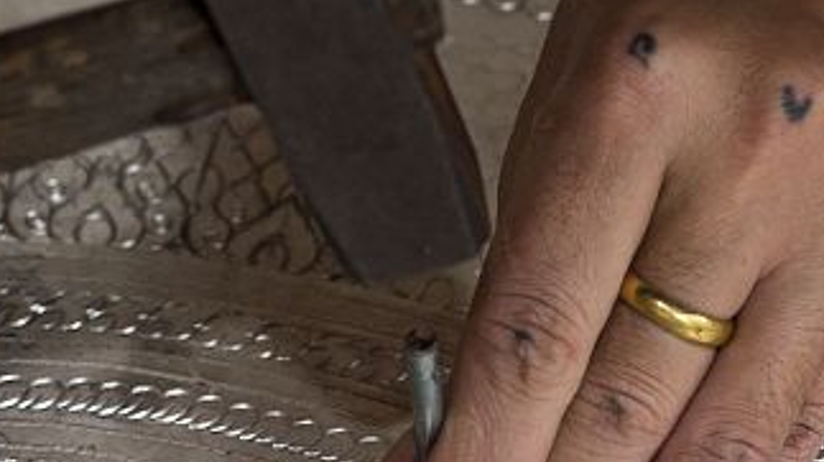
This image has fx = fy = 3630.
Operator: How far back from the lens is the metal hammer head at (330, 47)? (Unit: centimetres) Roughly is fine.
Robot: 65
